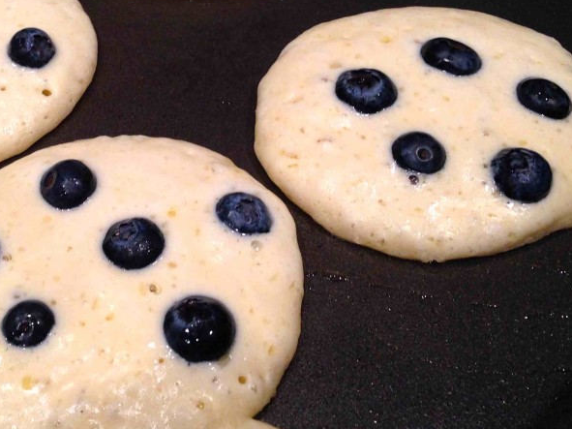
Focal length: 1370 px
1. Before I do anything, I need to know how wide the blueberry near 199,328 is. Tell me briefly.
Approximately 1.5 cm.
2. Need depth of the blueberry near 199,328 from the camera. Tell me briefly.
I'd say 29.0 cm.
